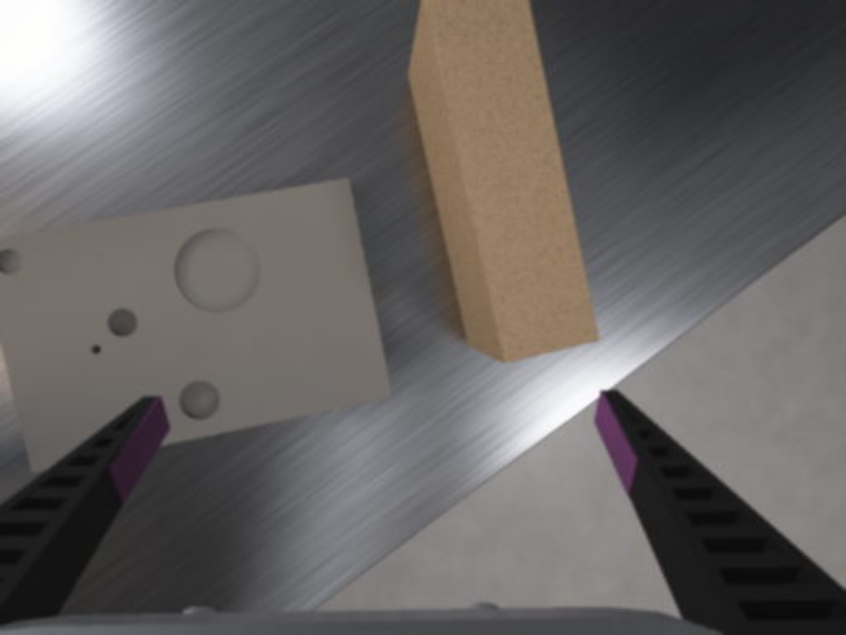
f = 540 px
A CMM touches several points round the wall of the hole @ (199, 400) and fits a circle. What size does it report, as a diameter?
0.023 m.

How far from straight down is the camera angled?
6 deg.

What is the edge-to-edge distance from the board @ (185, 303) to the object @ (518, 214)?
0.050 m.

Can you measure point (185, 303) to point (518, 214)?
0.198 m.

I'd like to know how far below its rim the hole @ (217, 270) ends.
0.003 m.

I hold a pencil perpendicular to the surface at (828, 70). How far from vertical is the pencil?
0 deg.

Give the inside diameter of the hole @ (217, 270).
0.049 m.

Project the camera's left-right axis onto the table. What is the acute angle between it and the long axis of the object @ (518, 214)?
77 deg.

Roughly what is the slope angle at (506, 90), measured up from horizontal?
0 deg.

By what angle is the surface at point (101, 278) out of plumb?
90 deg.

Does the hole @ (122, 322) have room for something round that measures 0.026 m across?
No.

